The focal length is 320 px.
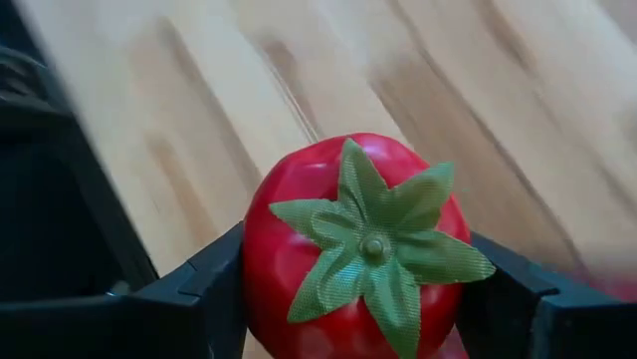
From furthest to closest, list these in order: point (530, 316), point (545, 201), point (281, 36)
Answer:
point (281, 36) > point (545, 201) > point (530, 316)

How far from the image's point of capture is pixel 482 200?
187mm

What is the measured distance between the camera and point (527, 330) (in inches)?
2.52

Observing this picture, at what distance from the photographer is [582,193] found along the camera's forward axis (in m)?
0.178

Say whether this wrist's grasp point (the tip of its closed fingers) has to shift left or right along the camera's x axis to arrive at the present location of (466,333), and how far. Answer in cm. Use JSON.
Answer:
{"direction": "right", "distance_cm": 2.7}

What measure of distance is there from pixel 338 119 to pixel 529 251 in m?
0.134

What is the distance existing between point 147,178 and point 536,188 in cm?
24.7

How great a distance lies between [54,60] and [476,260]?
12.52 inches

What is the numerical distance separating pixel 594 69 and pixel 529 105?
0.132 feet

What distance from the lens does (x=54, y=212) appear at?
0.239 meters

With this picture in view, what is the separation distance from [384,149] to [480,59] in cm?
15.2

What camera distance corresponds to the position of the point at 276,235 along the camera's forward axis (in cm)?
7.4

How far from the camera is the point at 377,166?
0.256 feet

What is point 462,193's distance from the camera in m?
0.189

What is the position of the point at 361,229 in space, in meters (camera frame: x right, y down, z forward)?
(0.008, 0.011, 0.073)

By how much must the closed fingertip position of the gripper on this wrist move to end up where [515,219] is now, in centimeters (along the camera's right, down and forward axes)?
(9.8, 0.3, 7.4)

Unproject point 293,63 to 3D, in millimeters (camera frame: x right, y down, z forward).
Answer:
(-21, -78, 214)

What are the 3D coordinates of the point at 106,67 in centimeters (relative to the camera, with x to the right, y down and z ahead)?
(-16.2, -8.5, 23.8)

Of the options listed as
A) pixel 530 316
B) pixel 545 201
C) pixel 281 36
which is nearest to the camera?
pixel 530 316

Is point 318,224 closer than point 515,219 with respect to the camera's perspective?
Yes

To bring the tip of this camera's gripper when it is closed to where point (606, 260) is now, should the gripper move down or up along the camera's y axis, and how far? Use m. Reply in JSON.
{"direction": "down", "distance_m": 0.024}

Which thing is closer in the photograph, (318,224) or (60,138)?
(318,224)

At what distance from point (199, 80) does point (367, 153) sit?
0.607 feet

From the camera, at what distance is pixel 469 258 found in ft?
0.224

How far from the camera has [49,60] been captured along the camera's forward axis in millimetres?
246

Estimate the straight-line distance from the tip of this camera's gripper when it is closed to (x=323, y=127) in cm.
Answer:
11.1

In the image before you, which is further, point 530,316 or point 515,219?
point 515,219
